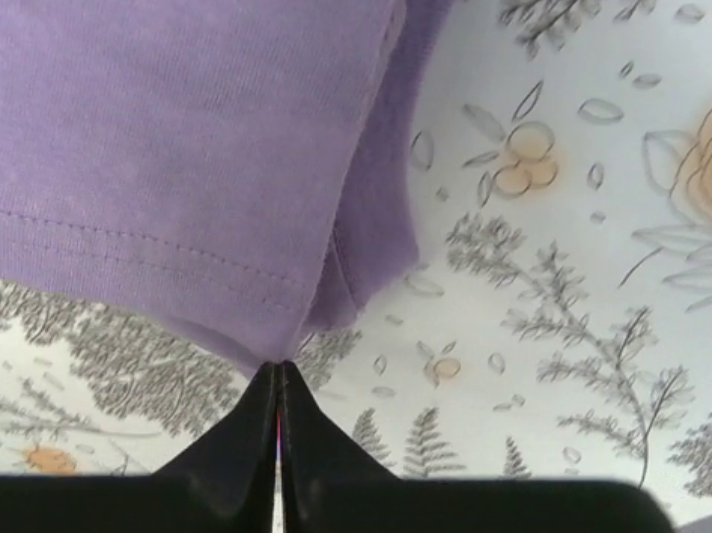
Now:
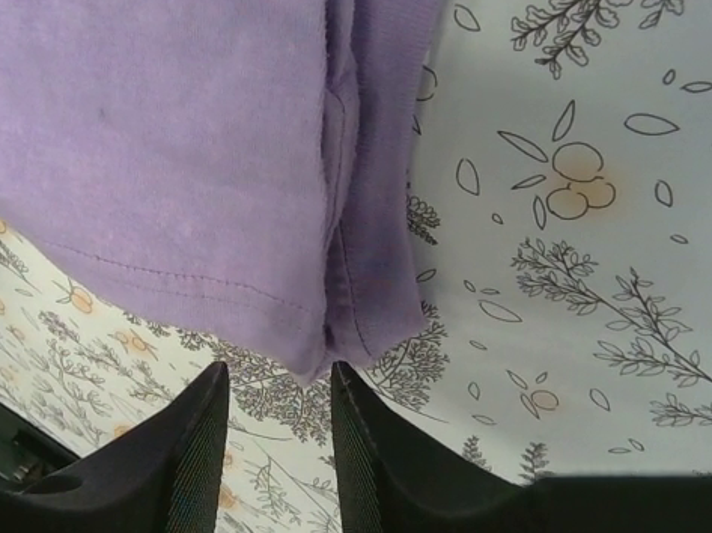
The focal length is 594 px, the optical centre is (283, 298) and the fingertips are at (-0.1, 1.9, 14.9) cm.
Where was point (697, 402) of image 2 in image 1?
[577, 358]
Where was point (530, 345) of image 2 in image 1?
[446, 317]
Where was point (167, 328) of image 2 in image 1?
[9, 320]
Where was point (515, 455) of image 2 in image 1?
[407, 421]
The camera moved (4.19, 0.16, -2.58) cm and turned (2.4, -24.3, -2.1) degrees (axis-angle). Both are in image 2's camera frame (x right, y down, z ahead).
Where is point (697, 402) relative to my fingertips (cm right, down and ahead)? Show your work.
Match in image 1: (577, 358)
Lens distortion: small
Without the rotation = (577, 358) rotated by (-2.4, 24.3, 2.1) degrees = (1007, 435)
Disparity in x = 1007 - 697 = 310 px
Pixels from centre = 1007 - 283 = 724 px
Depth = (focal length · move right - pixels from centre · move ahead) / disparity = (594 · 4.19 - 724 · (-2.58)) / 310 = (2488.86 - (-1867.92)) / 310 = 4356.78 / 310 = 14.1 cm
Right of the camera ≈ 10.0 cm
Down from the camera ≈ 2.5 cm
From the fingertips = (right, down, depth) - fingertips = (10.0, 2.5, 14.1) - (-0.1, 1.9, 14.9) = (10.1, 0.6, -0.8) cm
Is that point where the fingertips would close? no
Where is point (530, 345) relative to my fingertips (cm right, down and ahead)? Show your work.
Match in image 1: (446, 317)
Lens distortion: small
Without the rotation = (446, 317) rotated by (-2.4, 24.3, 2.1) degrees = (775, 363)
Disparity in x = 775 - 530 = 245 px
Pixels from centre = 775 - 283 = 492 px
Depth = (focal length · move right - pixels from centre · move ahead) / disparity = (594 · 4.19 - 492 · (-2.58)) / 245 = (2488.86 - (-1269.36)) / 245 = 3758.22 / 245 = 15.3 cm
Right of the camera = (x - centre x) · depth / focal length = (530 - 283) · 15.3 / 594 = 6.4 cm
Down from the camera = (y - centre y) · depth / focal length = (345 - 298) · 15.3 / 594 = 1.2 cm
From the fingertips = (right, down, depth) - fingertips = (6.4, 1.2, 15.3) - (-0.1, 1.9, 14.9) = (6.5, -0.7, 0.4) cm
Is that point where the fingertips would close? no
